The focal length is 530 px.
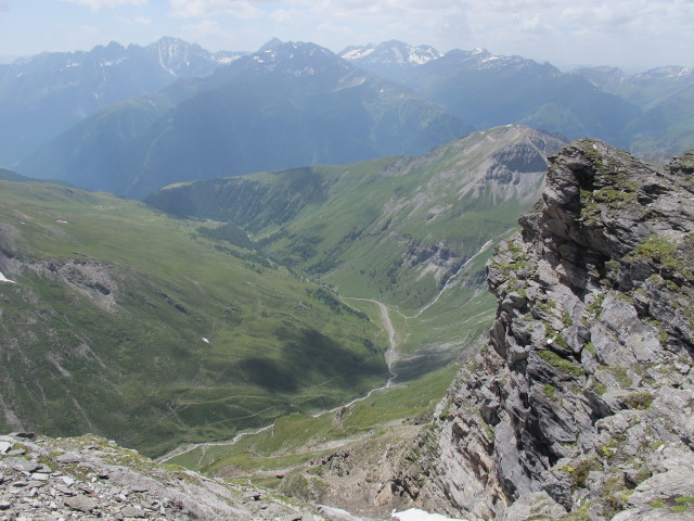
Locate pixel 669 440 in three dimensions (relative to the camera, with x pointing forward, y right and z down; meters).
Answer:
(36.38, 22.07, 12.28)

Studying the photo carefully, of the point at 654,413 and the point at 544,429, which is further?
the point at 544,429

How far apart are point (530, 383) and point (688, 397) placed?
17870mm

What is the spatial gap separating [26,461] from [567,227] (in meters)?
55.2

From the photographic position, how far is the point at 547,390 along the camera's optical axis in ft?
170

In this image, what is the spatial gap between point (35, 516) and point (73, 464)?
10813mm

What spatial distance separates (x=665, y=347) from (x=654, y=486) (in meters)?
16.6

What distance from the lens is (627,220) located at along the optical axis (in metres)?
53.2

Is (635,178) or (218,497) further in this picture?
(635,178)

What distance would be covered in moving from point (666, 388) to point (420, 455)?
148 feet

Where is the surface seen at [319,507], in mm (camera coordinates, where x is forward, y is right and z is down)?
(55156, -2868, 25588)

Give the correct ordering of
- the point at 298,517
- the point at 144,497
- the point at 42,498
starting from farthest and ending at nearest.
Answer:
the point at 298,517 > the point at 144,497 > the point at 42,498

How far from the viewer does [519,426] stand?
5644 centimetres

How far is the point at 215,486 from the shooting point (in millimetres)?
50031

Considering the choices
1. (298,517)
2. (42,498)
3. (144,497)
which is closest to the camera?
(42,498)

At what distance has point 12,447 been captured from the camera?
3756cm

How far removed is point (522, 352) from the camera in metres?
59.4

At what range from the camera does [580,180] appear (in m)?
60.2

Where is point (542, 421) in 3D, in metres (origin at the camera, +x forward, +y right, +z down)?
(51.19, 18.84, 15.50)

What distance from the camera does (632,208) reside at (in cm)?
5366

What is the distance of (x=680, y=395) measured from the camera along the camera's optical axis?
38844 millimetres

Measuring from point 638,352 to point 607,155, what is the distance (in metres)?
24.2

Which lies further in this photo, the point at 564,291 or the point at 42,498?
the point at 564,291
